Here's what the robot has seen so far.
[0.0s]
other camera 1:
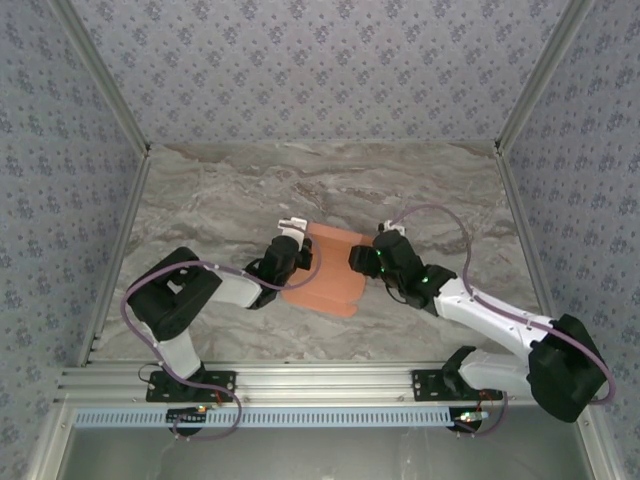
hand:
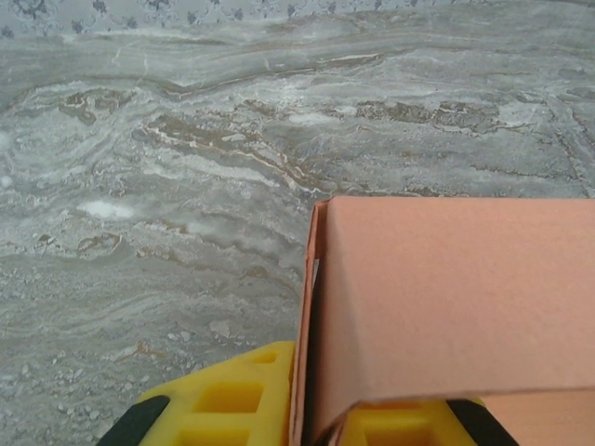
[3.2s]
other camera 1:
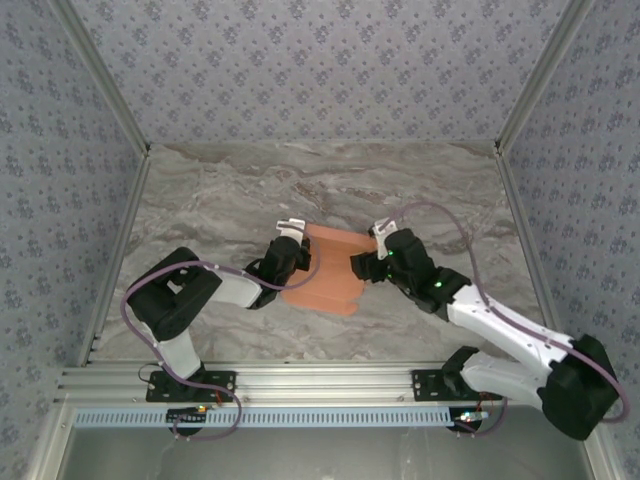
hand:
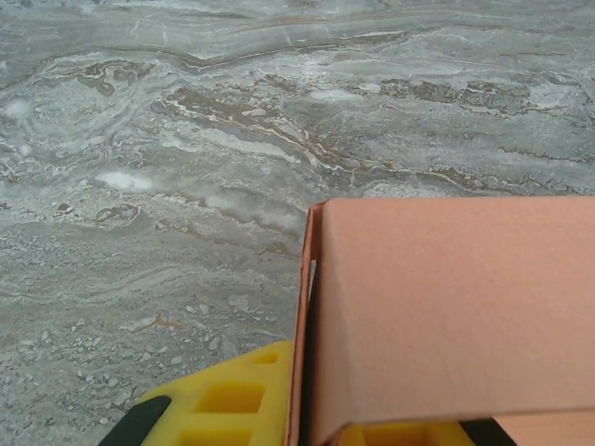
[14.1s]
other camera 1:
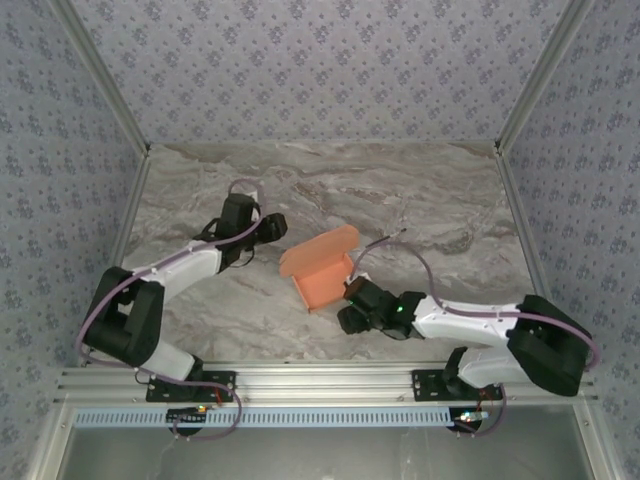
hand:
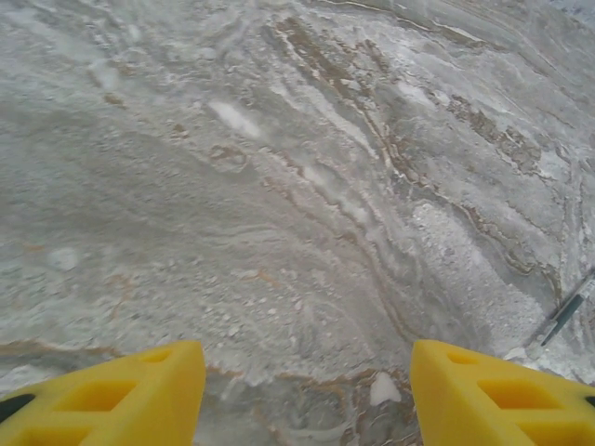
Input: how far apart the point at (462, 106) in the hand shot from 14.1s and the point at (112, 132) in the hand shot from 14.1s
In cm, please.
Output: 27.7 cm.
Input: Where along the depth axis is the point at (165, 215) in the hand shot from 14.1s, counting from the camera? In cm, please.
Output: 18.2 cm.
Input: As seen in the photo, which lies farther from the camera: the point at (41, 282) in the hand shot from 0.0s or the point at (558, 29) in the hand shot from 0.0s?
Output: The point at (558, 29) in the hand shot from 0.0s.
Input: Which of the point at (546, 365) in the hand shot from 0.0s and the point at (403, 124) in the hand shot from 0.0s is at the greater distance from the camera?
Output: The point at (403, 124) in the hand shot from 0.0s.
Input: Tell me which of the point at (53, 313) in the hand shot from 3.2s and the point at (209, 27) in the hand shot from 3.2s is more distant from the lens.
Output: The point at (209, 27) in the hand shot from 3.2s.
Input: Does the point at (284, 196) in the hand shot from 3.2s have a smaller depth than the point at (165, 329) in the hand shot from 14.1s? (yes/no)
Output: No.
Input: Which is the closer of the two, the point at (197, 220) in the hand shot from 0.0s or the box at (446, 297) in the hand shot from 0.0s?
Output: The box at (446, 297) in the hand shot from 0.0s.
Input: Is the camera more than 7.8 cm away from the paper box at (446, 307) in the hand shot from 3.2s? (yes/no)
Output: No.
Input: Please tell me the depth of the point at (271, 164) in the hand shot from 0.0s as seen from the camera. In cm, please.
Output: 24.3 cm.
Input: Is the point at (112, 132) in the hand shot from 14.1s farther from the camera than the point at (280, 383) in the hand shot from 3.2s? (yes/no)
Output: Yes.
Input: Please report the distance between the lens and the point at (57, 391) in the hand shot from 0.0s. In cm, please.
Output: 14.7 cm.
